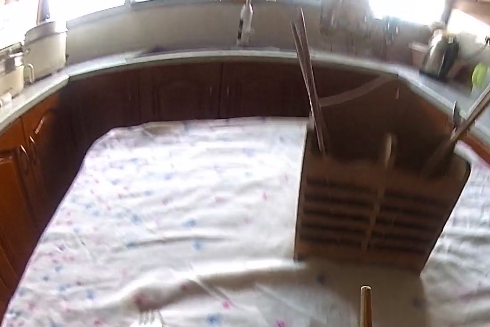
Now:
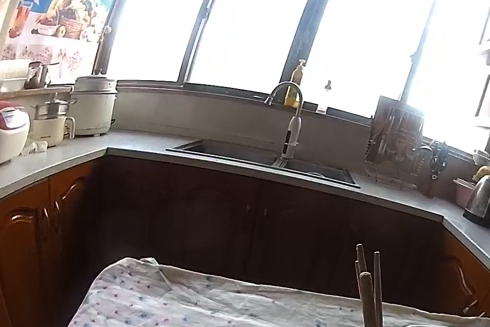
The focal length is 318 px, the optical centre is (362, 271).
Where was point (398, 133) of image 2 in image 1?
[348, 6]
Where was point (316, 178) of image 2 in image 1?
[273, 52]
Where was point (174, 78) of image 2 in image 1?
[121, 3]
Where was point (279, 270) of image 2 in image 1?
hidden
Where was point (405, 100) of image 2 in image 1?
out of view
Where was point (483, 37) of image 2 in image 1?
out of view
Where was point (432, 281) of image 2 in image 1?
hidden
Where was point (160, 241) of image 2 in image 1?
hidden
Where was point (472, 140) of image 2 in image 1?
[426, 10]
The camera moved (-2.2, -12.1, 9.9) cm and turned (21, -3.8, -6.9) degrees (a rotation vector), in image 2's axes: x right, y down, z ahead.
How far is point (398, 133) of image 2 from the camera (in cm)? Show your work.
Same point in image 1: (348, 6)
Lens distortion: too large to triangulate
Estimated depth ≈ 142.4 cm
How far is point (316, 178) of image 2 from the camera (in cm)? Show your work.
Same point in image 1: (273, 52)
Lens distortion: too large to triangulate
Estimated depth ≈ 116.2 cm
